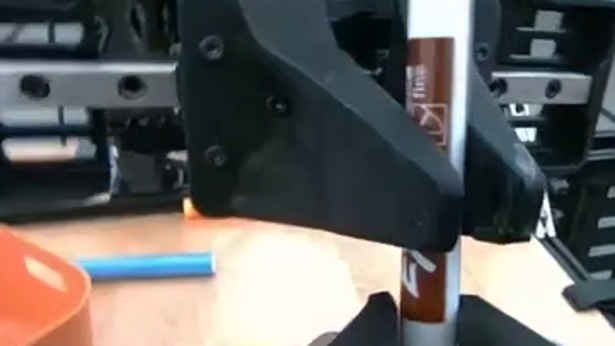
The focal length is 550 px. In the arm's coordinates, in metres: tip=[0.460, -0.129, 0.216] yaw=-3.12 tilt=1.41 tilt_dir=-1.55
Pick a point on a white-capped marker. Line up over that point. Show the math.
White-capped marker: pixel (433, 77)
Spot straight below the gripper: (421, 315)
Offset right in the picture ~ -0.001 m
Offset up in the picture ~ 0.003 m
Picture right, in the arm's axes = (cos(yaw), sin(yaw)) = (cos(-3.12), sin(-3.12)) = (-1.000, -0.022)
Picture up, in the arm's axes = (-sin(yaw), cos(yaw)) = (0.022, -1.000)
Move = offset right * picture right + offset up * picture up = -0.001 * (-1.000, -0.022) + 0.003 * (0.022, -1.000) = (0.001, -0.003) m
Target = tip + move = (0.460, -0.129) + (0.001, -0.003) = (0.461, -0.132) m
Length of the move = sqrt(0.001**2 + (-0.003)**2) = 0.003 m
Lined up to begin with (within 0.02 m)? 0.003 < 0.02, so yes
